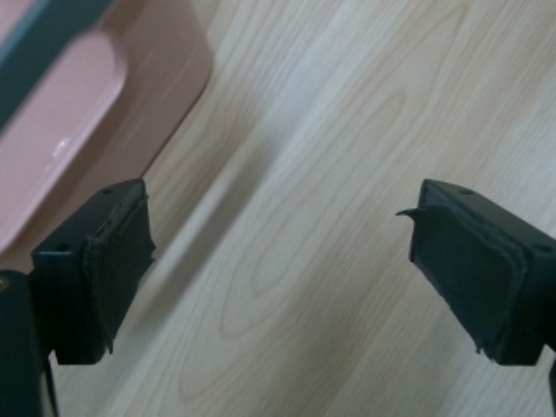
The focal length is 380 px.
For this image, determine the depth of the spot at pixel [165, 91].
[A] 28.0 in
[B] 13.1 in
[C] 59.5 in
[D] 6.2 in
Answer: D
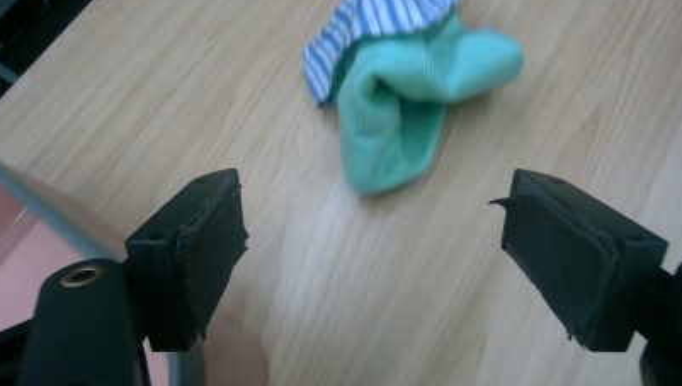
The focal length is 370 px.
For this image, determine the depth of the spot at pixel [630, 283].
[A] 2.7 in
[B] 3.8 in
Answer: A
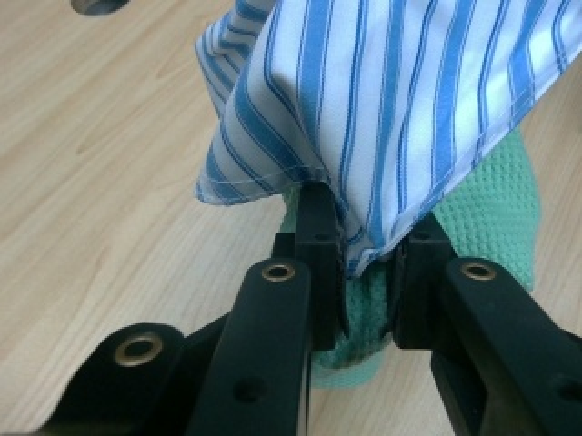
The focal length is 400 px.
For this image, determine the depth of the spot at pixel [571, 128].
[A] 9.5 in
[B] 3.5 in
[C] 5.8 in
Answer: A
